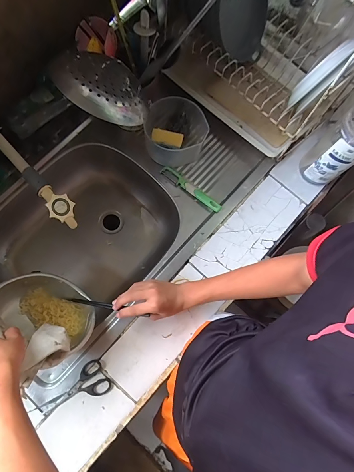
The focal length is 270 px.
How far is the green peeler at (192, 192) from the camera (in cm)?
64.6
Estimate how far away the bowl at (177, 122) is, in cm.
63.9
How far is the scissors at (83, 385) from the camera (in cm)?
55.3
